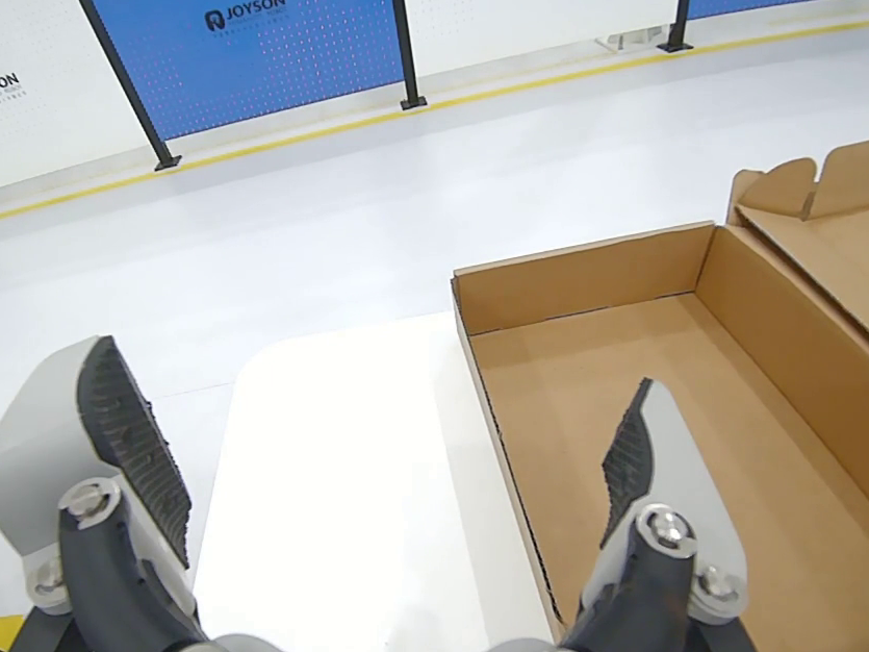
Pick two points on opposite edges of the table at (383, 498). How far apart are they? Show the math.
Physical size ~ 20.8 cm
Edge pixels: (200, 552), (498, 465)
Apparent size = sqrt((498 - 200)**2 + (552 - 465)**2) = 310 px
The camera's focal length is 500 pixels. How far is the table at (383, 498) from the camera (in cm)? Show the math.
Distance = focal length * physical size / apparent size = 500 * 20.8 / 310 = 33.5 cm
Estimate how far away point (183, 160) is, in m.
2.586
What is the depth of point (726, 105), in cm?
199.7
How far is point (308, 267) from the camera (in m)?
1.727
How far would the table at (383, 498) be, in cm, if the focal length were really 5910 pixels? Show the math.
Distance = focal length * physical size / apparent size = 5910 * 20.8 / 310 = 396.5 cm
